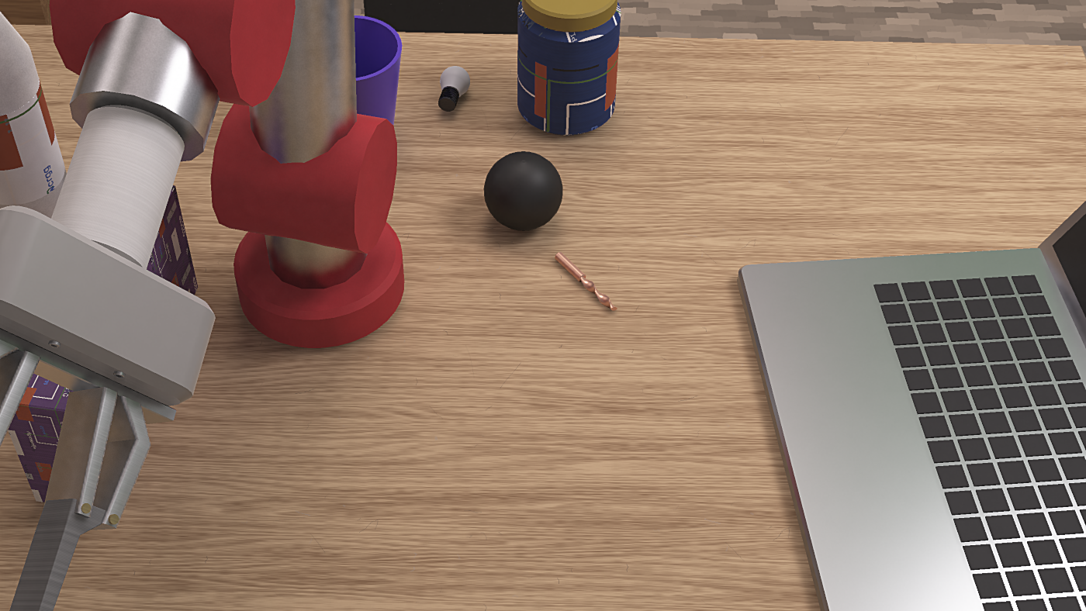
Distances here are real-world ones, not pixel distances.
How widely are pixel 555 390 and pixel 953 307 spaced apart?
0.271m

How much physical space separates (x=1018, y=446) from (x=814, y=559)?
0.516ft

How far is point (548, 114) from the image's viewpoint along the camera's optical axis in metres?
1.100

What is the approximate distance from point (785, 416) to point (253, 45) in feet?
1.319

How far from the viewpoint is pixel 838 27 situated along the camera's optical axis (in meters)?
2.720

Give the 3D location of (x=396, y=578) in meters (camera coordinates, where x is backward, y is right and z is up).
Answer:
(-0.852, -0.084, -0.156)

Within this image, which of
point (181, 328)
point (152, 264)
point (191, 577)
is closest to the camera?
point (181, 328)

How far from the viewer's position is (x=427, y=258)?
102.8cm

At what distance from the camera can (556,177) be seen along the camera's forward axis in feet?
3.356

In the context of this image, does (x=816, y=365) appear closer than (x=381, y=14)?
Yes

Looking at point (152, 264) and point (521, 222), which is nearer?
point (152, 264)

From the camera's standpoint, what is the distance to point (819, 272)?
1.007 m

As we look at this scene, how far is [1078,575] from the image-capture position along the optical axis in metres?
0.845

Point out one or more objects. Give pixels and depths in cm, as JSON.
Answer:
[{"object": "ball", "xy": [523, 191], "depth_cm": 100.8}, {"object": "laptop", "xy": [932, 422], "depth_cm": 91.9}]

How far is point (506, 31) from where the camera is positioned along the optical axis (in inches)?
98.60

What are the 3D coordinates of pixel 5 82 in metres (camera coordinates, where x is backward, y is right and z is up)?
(-0.934, -0.337, 0.140)

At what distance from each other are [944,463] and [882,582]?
9.8 centimetres

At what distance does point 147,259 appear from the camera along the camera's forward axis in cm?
68.6
